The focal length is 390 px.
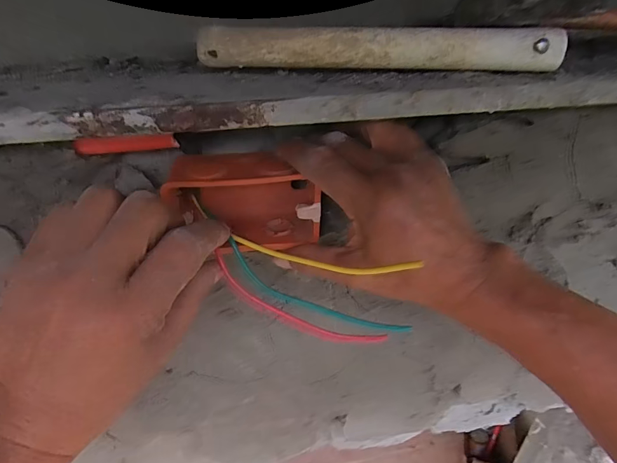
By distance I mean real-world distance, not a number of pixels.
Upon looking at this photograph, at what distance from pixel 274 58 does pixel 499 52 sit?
141mm

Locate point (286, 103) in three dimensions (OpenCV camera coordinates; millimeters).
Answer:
(-13, -74, 227)

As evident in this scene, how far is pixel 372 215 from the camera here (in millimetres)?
237

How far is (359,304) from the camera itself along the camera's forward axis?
0.367m

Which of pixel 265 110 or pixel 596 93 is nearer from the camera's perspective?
pixel 265 110

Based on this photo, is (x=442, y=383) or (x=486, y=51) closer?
(x=486, y=51)

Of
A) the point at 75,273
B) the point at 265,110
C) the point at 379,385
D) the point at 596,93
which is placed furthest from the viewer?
the point at 379,385

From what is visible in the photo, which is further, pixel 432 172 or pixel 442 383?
pixel 442 383

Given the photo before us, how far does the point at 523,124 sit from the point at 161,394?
0.384 metres

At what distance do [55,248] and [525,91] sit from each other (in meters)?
0.283

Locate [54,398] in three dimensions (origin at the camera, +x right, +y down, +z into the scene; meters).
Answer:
(-0.119, 0.079, 0.186)

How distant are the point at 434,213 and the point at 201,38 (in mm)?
186

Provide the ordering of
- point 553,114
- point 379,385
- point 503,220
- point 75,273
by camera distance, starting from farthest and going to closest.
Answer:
point 379,385 > point 503,220 > point 553,114 > point 75,273

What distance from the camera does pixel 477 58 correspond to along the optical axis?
248mm

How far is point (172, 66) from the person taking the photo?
0.297 meters

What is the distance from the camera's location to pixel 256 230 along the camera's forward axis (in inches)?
11.75

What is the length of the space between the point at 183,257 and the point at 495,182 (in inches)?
9.80

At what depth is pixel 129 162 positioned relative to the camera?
311 mm

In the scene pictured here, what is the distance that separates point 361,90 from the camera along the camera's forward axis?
0.238 m

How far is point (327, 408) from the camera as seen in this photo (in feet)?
1.430

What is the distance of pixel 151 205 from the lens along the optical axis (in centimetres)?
20.0

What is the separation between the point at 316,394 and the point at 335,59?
33.1 centimetres

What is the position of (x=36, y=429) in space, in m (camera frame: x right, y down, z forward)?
(-0.126, 0.092, 0.183)
